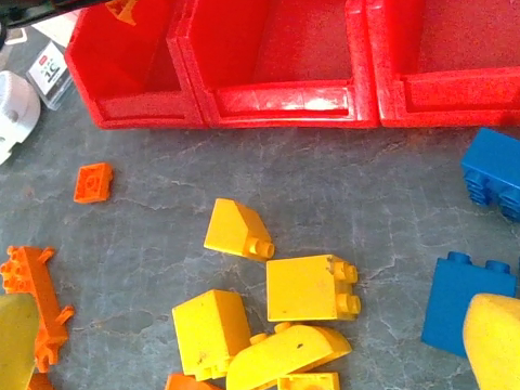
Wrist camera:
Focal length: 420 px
Q: Passing an item from the spot of the yellow cube at 308,288 to the spot of the blue brick at 508,172, which image direction does it move: left or right?
A: right
Q: Suppose another picture is butted against this photo's left edge. Is the blue brick at 508,172 nearer that shared border than the opposite edge?
A: no
Q: If the picture were mirrored top-to-bottom, would the yellow cube at 308,288 then sit nearer the top edge than the blue brick at 508,172?
A: yes
Q: If you scatter-plot the objects' pixel coordinates on matplotlib's default y-up axes without inverting them, which of the yellow cube at 308,288 or the blue brick at 508,172 is plotted higher?
A: the yellow cube
